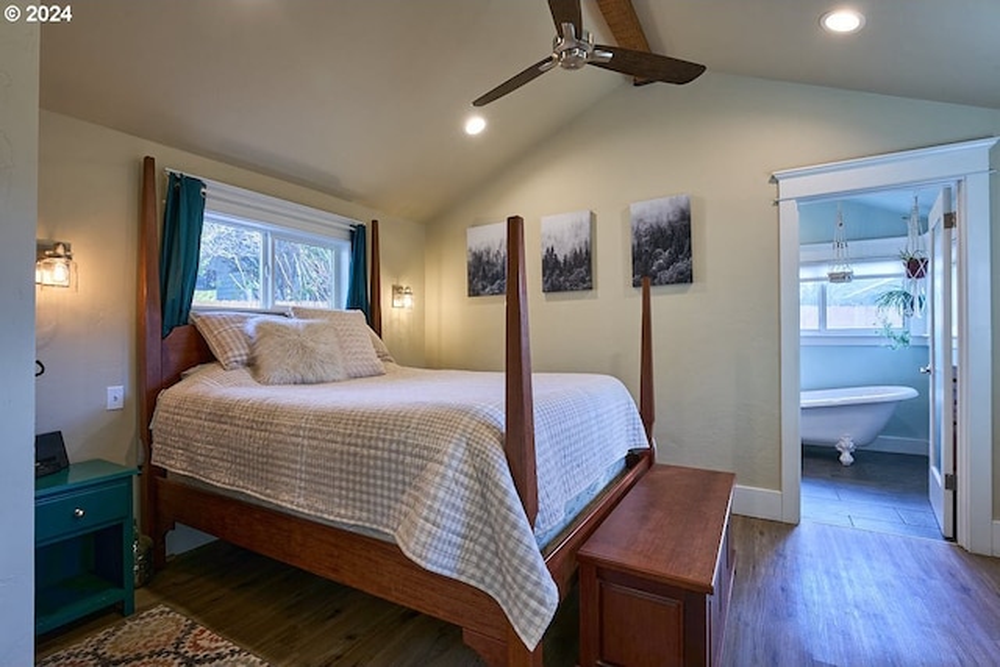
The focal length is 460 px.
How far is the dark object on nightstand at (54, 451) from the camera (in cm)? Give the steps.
Opposite edges: (51, 431), (51, 475)
Actual size ≈ 19.2 cm
Apparent size = 475 − 431 = 44 px
Depth = focal length × actual size / apparent size = 460 × 19.2 / 44 = 200.7 cm
